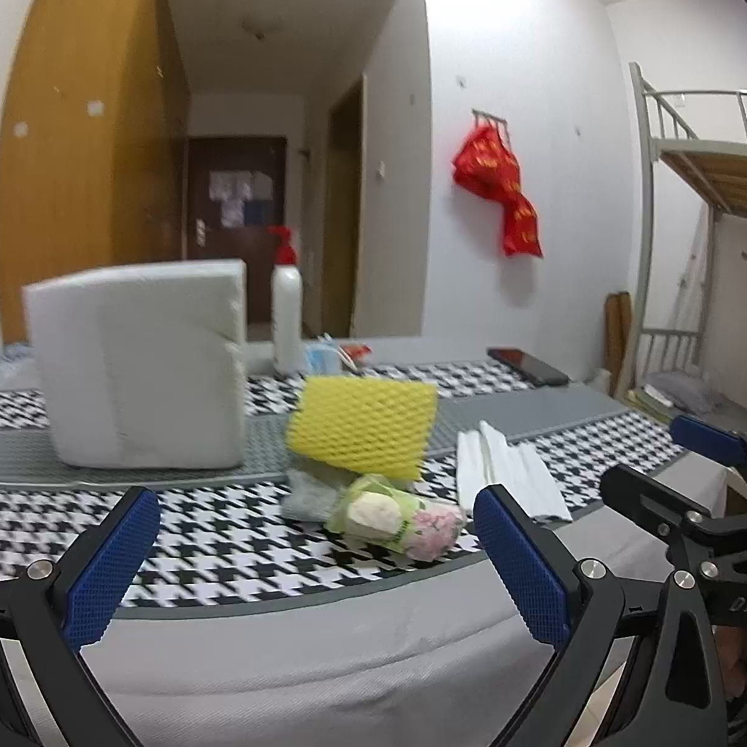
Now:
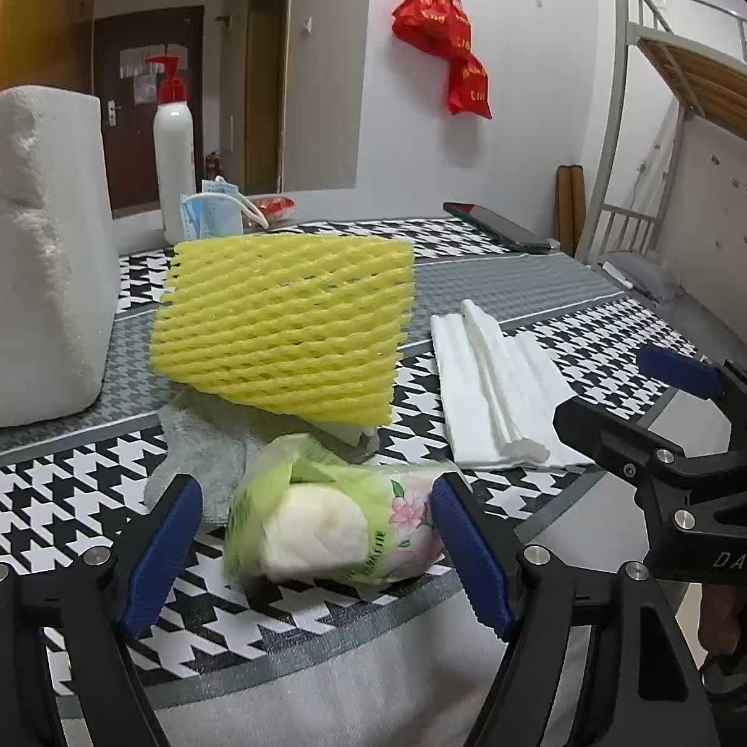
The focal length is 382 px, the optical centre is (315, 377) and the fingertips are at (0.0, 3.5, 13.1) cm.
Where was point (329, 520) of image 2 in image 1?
[382, 507]
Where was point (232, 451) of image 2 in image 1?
[331, 492]
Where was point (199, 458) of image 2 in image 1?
[312, 494]
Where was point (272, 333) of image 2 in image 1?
[360, 430]
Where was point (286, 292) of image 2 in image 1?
[369, 409]
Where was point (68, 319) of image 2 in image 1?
[239, 409]
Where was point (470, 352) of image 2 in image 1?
[480, 454]
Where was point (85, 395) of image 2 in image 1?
[237, 458]
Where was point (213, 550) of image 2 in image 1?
[317, 538]
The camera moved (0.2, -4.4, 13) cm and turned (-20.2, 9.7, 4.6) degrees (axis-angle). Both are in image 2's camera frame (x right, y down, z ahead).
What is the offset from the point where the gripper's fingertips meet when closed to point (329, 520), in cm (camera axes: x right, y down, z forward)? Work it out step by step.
Match in image 1: (382, 507)
Lens distortion: small
Without the rotation = (382, 507) rotated by (20.2, -9.7, -4.6) degrees = (319, 364)
Disparity in y = 364 - 520 = -156 px
Pixels from centre = 364 - 377 = -13 px
Depth = (focal length · move down - pixels from centre · move ahead) / disparity = (382 · (-4.4) - (-13) · 13) / (-156) = (-1680.8 - (-169)) / (-156) = -1511.8 / (-156) = 9.7 cm
Right of the camera ≈ 0.4 cm
Down from the camera ≈ 3.8 cm
From the fingertips = (right, down, depth) - fingertips = (0.4, 3.8, 9.7) - (0.0, 3.5, 13.1) = (0.4, 0.3, -3.4) cm
Would the fingertips close on that exact spot? maybe
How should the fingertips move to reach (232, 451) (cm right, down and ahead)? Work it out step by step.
Match in image 1: (331, 492)
Lens distortion: small
Without the rotation = (331, 492) rotated by (20.2, -9.7, -4.6) degrees = (270, 355)
Disparity in y = 355 - 451 = -96 px
Pixels from centre = 355 - 377 = -22 px
Depth = (focal length · move down - pixels from centre · move ahead) / disparity = (382 · (-4.4) - (-22) · 13) / (-96) = (-1680.8 - (-286)) / (-96) = -1394.8 / (-96) = 14.5 cm
Right of the camera ≈ -3.3 cm
Down from the camera ≈ 2.9 cm
From the fingertips = (right, down, depth) - fingertips = (-3.3, 2.9, 14.5) - (0.0, 3.5, 13.1) = (-3.3, -0.6, 1.4) cm
Would the fingertips close on that exact spot? no
